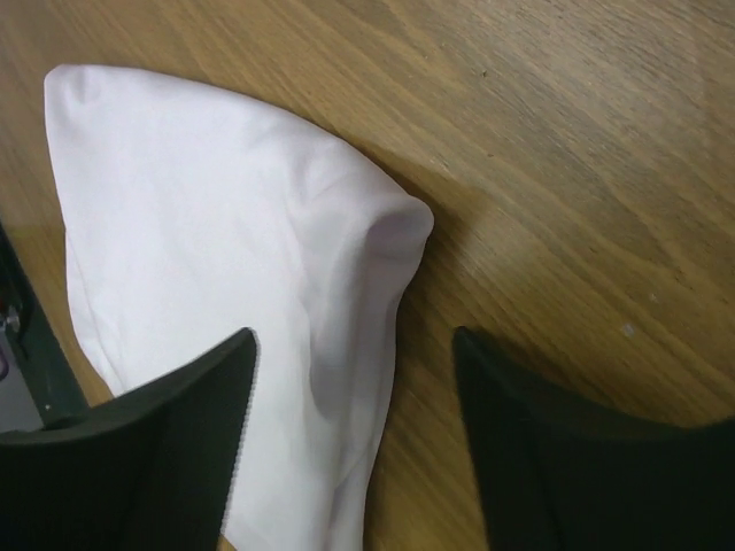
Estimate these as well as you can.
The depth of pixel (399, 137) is 16 centimetres.
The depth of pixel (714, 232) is 11 centimetres.
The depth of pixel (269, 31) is 18 centimetres.
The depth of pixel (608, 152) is 12 centimetres.
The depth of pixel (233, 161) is 18 centimetres.
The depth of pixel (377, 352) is 16 centimetres.
